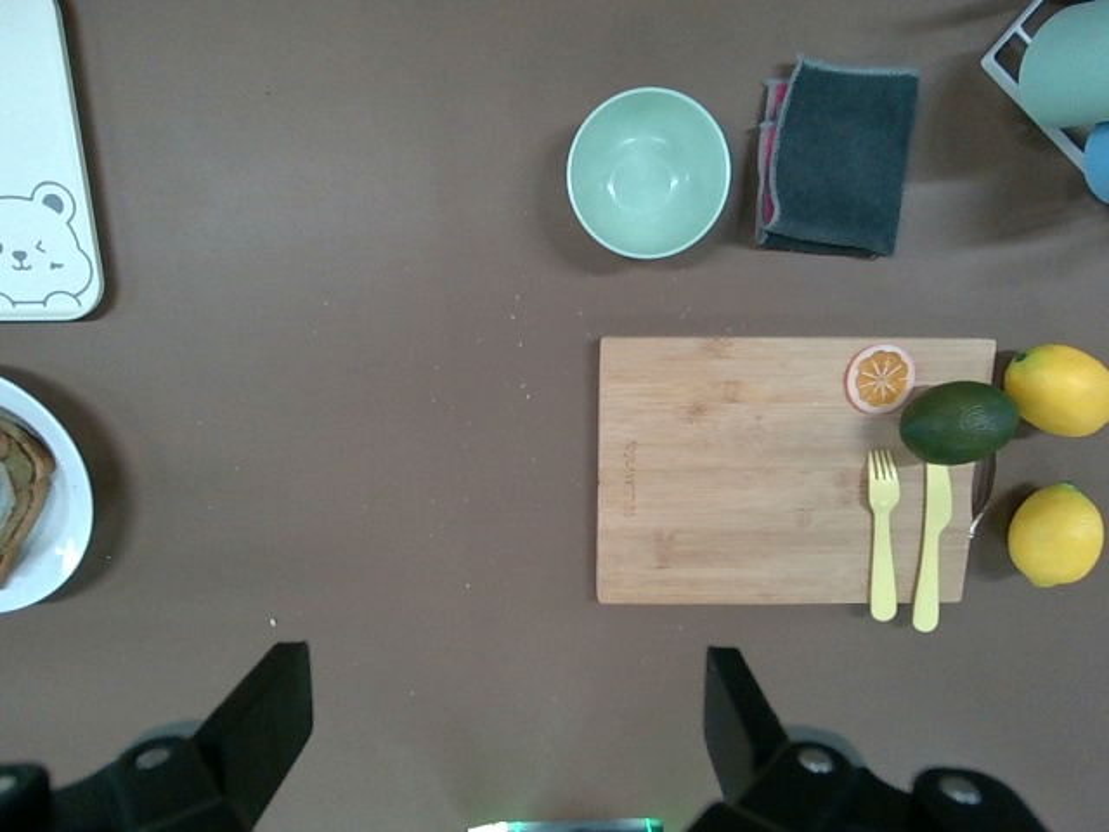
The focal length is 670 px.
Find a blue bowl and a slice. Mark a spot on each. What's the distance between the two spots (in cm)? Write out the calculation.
Blue bowl: pixel (648, 169), depth ≈ 52.2 cm
Slice: pixel (884, 371), depth ≈ 55.1 cm
Difference in the image plane ≈ 25.3 cm
Depth difference = 55.1 - 52.2 = 2.9 cm
Total distance = √(difference in the image plane² + depth difference²) = √(25.3² + 2.9²) = 25.5 cm
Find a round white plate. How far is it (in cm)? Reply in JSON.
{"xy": [52, 553], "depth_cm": 58.7}
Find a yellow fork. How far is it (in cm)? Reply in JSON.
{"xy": [884, 493], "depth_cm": 56.6}
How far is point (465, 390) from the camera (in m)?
0.578
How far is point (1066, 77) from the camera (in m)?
0.443
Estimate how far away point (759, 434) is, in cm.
56.7
